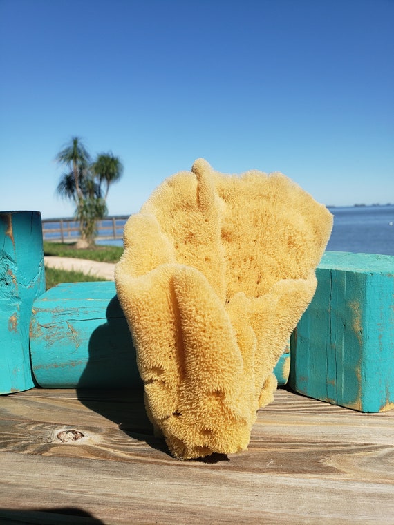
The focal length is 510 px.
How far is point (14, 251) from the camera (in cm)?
44.8
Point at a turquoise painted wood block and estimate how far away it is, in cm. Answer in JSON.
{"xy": [88, 340], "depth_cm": 44.7}
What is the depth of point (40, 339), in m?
0.446
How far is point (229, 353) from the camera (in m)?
0.399
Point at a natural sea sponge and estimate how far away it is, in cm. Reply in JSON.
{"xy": [217, 298], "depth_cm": 40.0}
